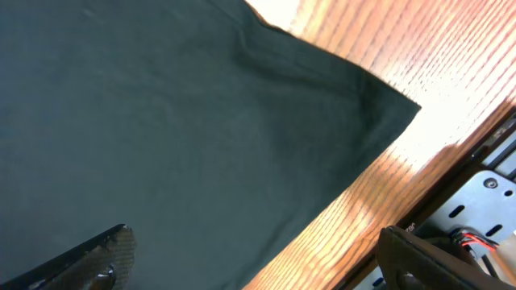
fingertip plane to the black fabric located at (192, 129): 17.2 centimetres.
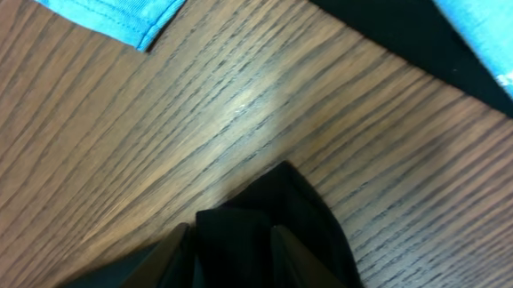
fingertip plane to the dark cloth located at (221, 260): 2.5 centimetres.
